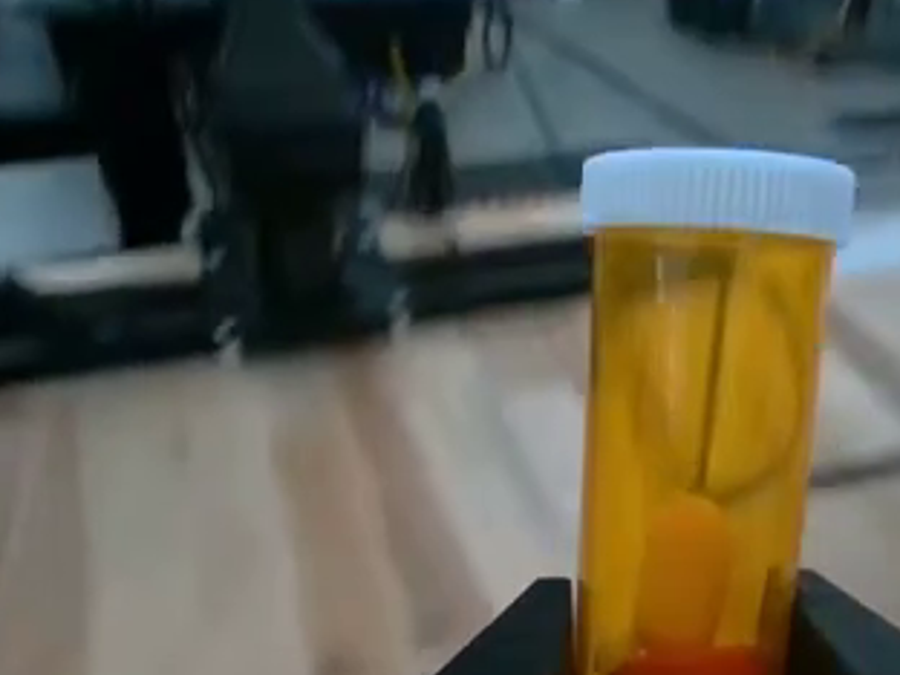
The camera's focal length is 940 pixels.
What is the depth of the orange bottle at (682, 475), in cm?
9.6
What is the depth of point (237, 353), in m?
0.58
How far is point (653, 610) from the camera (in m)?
0.09
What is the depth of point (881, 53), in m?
4.39
